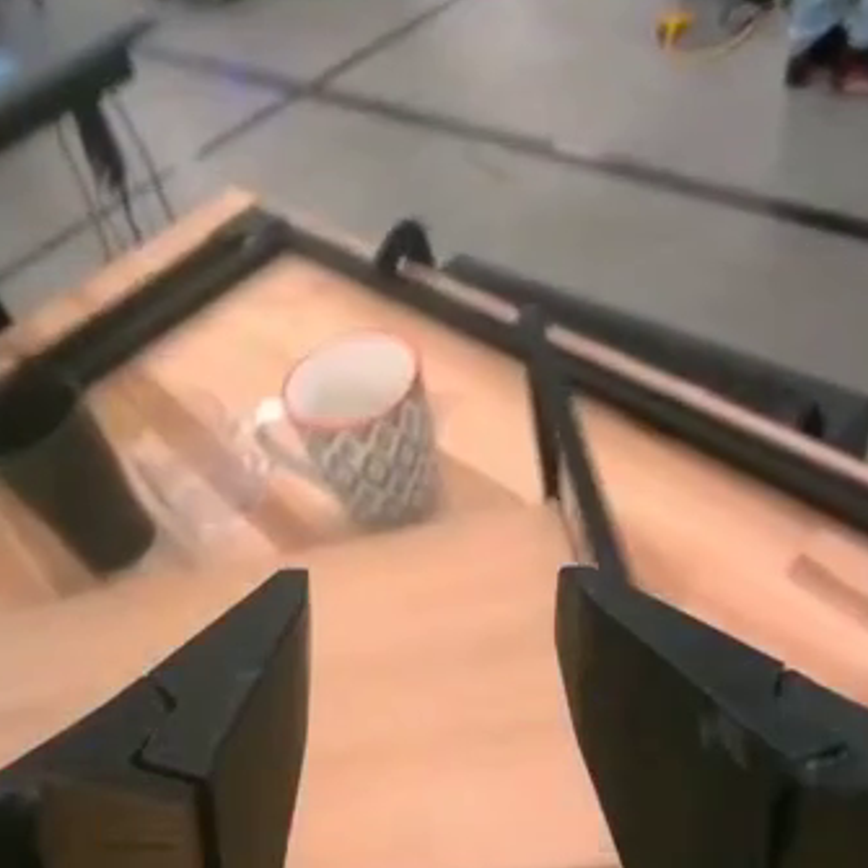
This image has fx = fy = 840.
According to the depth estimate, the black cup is 50.5 cm from the camera.
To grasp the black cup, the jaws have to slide left.
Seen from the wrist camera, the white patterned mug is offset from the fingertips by 1.1 cm left.
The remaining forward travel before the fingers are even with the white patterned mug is 37.8 cm.
